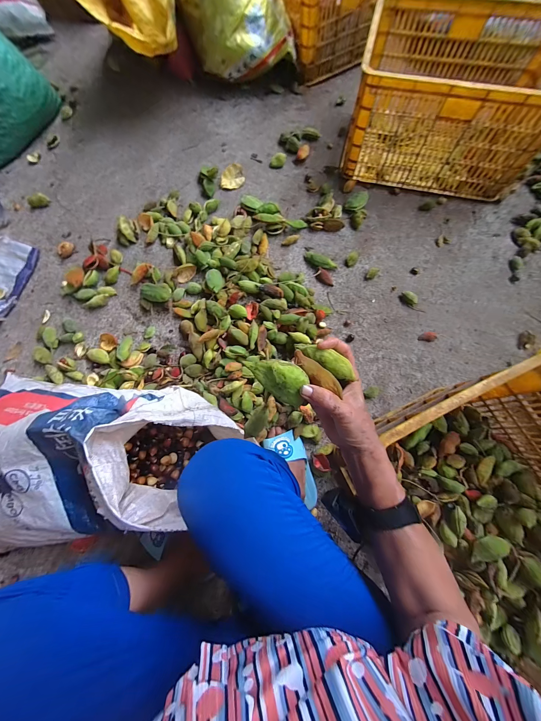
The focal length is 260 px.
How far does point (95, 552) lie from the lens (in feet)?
2.242

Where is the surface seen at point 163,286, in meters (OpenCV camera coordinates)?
(-0.362, -0.249, 0.871)

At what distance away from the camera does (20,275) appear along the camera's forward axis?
0.934 meters

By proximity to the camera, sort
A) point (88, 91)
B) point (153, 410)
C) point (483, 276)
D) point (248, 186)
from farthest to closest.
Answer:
point (88, 91), point (248, 186), point (483, 276), point (153, 410)

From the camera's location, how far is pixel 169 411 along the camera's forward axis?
542 mm

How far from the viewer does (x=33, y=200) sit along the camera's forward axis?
1.029m

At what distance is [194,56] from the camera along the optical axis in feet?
3.579

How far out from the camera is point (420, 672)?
0.191 meters

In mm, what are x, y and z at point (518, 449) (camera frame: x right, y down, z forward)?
(612, 221, 637)

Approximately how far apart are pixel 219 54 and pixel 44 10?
1.098 metres

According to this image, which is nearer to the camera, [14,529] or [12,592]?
[12,592]

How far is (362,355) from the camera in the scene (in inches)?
32.24

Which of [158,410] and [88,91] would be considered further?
[88,91]

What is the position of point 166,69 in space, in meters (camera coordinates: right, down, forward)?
(-0.502, -1.397, 1.238)

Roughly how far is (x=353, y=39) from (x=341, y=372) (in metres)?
1.624

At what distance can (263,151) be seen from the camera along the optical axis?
1.077 metres

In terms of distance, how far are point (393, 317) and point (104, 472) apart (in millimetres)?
867

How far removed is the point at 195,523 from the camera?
29.1cm

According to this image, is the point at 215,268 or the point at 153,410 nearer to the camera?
the point at 153,410

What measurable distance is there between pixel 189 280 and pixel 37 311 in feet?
1.852

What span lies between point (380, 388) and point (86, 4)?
5.187 feet

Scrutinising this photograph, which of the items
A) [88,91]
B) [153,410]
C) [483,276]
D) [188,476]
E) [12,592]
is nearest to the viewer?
[188,476]

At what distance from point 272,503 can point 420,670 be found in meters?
0.170
